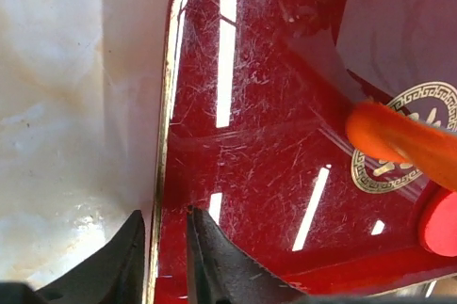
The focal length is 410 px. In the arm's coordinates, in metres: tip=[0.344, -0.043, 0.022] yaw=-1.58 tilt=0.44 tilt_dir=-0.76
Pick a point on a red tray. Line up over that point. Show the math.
Red tray: pixel (318, 24)
Where the gripper would land: (166, 209)
Error right in the picture ~ 0.051 m
Error up in the picture ~ 0.064 m
Picture right, in the arm's axes = (cos(yaw), sin(yaw)) = (cos(-1.58), sin(-1.58)) = (-0.009, -1.000)
Picture up, in the arm's axes = (-sin(yaw), cos(yaw)) = (1.000, -0.009)
Move = error right * picture right + error up * picture up = 0.051 * (-0.009, -1.000) + 0.064 * (1.000, -0.009) = (0.064, -0.052) m
Goal = tip + move = (0.344, -0.043) + (0.064, -0.052) = (0.408, -0.095) m
Distance to move = sqrt(0.064**2 + (-0.052)**2) = 0.082 m
Already lined up (within 0.02 m)? 0.082 >= 0.02, so no
